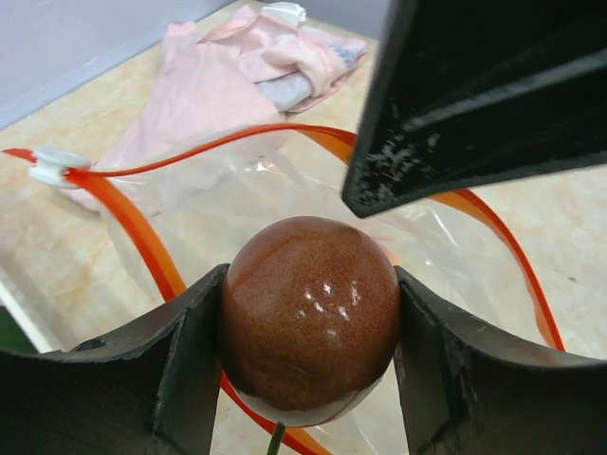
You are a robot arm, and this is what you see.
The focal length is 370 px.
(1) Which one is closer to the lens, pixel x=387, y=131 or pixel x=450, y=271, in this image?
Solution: pixel x=387, y=131
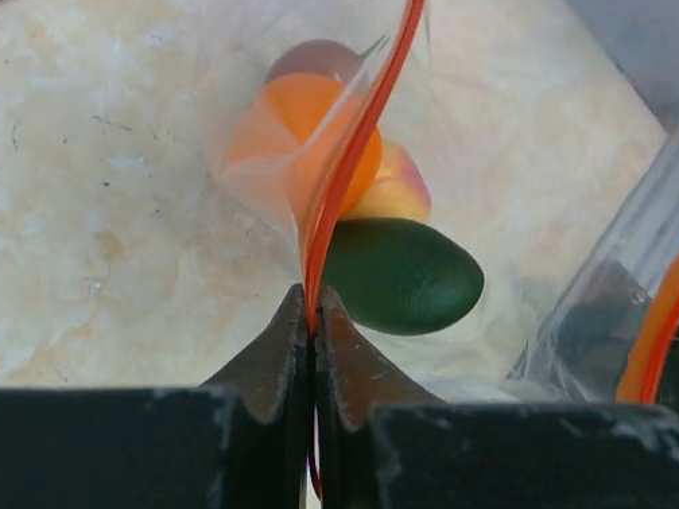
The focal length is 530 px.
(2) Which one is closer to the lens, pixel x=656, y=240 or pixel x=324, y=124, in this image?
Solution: pixel x=324, y=124
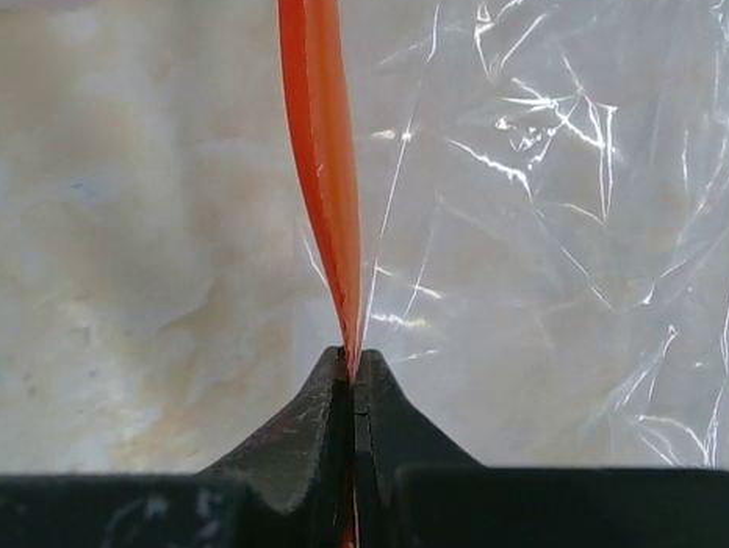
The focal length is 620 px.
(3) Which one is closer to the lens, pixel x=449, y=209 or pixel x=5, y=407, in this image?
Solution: pixel x=5, y=407
